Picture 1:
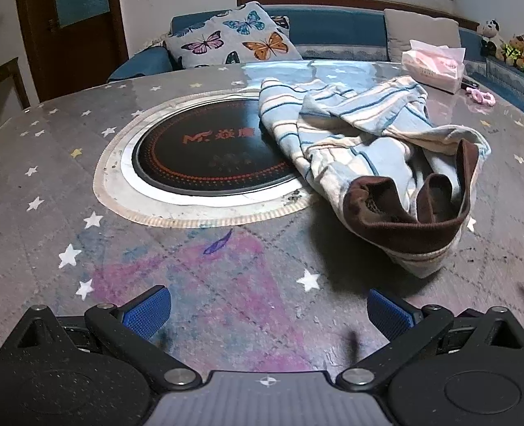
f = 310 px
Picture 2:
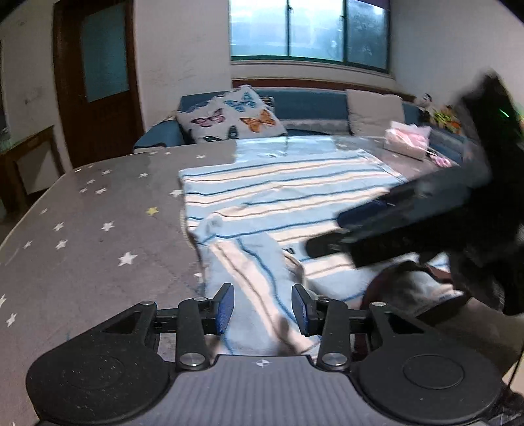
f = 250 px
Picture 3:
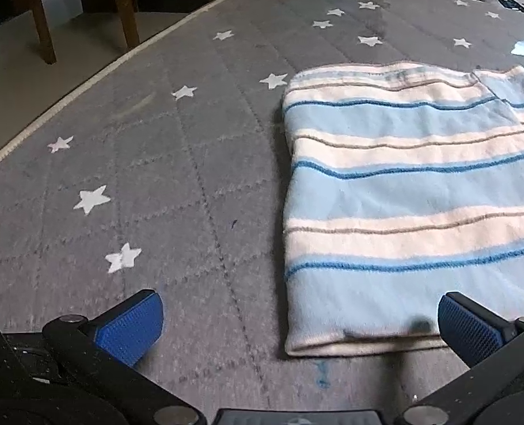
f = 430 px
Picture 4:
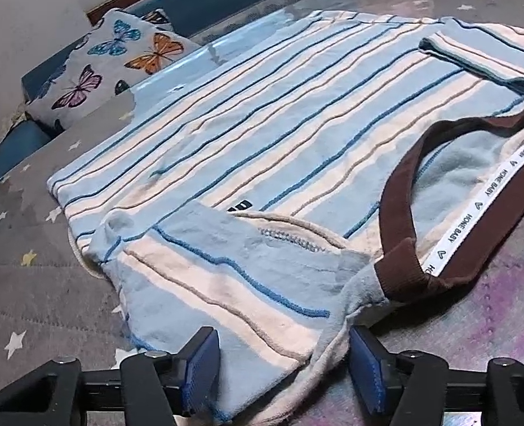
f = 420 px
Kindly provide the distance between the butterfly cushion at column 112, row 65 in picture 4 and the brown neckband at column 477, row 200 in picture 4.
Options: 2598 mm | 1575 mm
1575 mm
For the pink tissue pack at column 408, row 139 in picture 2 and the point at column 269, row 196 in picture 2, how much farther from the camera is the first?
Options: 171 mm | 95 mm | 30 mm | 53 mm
171 mm
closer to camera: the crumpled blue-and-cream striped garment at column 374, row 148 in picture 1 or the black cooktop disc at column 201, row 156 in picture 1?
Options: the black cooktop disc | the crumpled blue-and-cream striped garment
the crumpled blue-and-cream striped garment
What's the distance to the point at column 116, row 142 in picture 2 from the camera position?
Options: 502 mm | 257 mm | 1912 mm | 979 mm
1912 mm
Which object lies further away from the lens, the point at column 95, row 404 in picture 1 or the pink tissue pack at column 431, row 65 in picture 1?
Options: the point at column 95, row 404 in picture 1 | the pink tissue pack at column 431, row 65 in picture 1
the pink tissue pack at column 431, row 65 in picture 1
